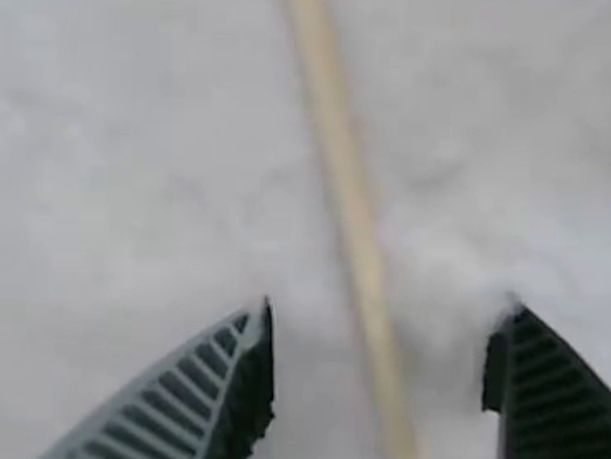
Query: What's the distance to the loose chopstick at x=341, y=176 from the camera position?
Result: 12.0 centimetres
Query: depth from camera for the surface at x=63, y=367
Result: 13.1 centimetres
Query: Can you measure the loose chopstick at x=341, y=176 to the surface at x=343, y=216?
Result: 0.7 centimetres
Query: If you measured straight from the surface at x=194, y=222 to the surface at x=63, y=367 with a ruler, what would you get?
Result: 3.5 centimetres
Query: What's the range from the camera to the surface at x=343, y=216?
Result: 12.1 centimetres
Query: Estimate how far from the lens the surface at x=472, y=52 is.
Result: 11.4 centimetres
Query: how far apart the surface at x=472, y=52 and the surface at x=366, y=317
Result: 4.6 centimetres
